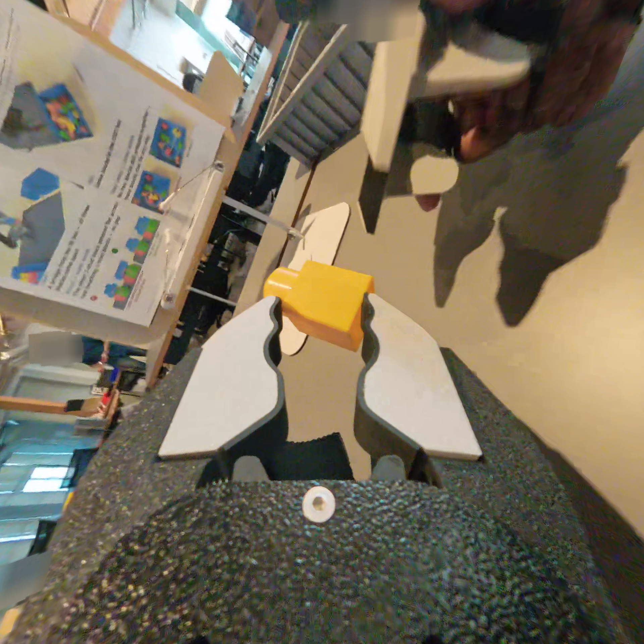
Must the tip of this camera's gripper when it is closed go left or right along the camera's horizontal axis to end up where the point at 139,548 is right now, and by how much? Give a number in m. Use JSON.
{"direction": "left", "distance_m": 0.029}

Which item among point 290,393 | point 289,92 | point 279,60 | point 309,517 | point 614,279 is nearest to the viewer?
point 309,517

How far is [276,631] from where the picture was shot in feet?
0.12

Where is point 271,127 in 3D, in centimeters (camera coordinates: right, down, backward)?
(-9.0, -34.3, -47.7)

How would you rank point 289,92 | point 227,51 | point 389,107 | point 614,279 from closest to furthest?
1. point 389,107
2. point 614,279
3. point 289,92
4. point 227,51

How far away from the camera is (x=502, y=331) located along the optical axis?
0.17 metres

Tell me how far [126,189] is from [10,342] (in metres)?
7.22

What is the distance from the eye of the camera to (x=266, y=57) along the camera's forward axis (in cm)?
187.4

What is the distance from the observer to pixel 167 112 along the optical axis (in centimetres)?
32.6

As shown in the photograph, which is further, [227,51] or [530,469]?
[227,51]

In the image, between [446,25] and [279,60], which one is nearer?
[446,25]

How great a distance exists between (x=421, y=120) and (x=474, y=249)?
0.10 m

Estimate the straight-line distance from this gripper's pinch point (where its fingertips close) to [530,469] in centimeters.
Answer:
10.5

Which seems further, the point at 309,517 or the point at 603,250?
the point at 603,250

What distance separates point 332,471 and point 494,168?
0.946 feet

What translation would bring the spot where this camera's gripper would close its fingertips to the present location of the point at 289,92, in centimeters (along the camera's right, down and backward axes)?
(-6.6, -45.5, -40.6)

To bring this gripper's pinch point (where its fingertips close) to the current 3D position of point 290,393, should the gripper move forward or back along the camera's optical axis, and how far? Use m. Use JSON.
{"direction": "forward", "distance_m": 0.201}

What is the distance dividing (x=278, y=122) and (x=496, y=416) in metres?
0.54

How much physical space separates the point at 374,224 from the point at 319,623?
17.6 centimetres

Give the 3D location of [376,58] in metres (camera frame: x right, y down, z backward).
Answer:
(0.022, -0.106, -0.109)

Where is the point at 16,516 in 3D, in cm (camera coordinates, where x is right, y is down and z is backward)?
(-519.8, 329.9, -459.4)

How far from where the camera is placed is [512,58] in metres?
0.11

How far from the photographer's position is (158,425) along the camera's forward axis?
0.218 ft

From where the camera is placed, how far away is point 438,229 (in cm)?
24.0

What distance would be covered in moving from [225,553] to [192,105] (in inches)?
17.34

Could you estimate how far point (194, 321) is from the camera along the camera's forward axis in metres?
1.69

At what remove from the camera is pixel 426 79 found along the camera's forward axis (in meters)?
0.11
